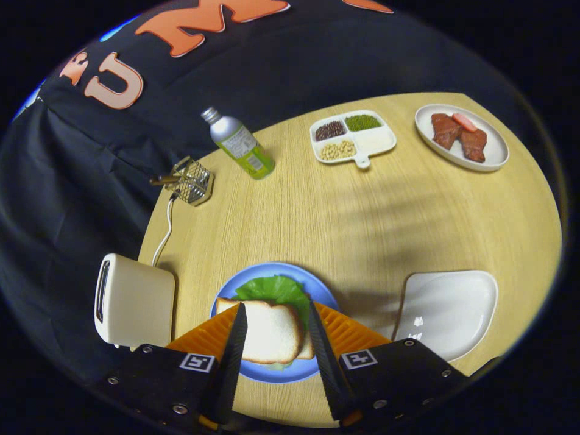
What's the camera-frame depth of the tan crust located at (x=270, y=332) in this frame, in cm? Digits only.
20.3
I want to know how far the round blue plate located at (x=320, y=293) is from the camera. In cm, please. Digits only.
22.2
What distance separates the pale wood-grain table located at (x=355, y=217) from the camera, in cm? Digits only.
28.1
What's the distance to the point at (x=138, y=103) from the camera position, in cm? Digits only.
44.8
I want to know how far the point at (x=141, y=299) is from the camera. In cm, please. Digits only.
27.5
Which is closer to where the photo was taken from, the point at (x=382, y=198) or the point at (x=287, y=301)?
point at (x=287, y=301)
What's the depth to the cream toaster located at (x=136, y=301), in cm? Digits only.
26.2
